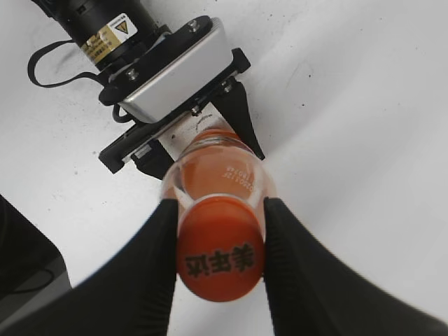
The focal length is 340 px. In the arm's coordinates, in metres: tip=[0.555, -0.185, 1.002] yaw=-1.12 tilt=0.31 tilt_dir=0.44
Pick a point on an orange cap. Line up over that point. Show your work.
Orange cap: at (220, 246)
Where the gripper would land: (222, 227)
Error right in the image ≈ -0.001 m
Error up in the image ≈ 0.000 m
Image right, in the arm's axes = (cos(yaw), sin(yaw)) = (cos(-1.12), sin(-1.12)) = (0.436, -0.900)
Image up, in the arm's axes = (-sin(yaw), cos(yaw)) = (0.900, 0.436)
Move = error right × image right + error up × image up = -0.001 × (0.436, -0.900) + 0.000 × (0.900, 0.436) = (0.000, 0.001) m
Target = tip + move = (0.555, -0.185) + (0.000, 0.001) = (0.555, -0.184) m
Length of the move = √(0.000² + 0.001²) = 0.001 m
Lined up before moving (within 0.02 m)? 0.001 < 0.02, so yes
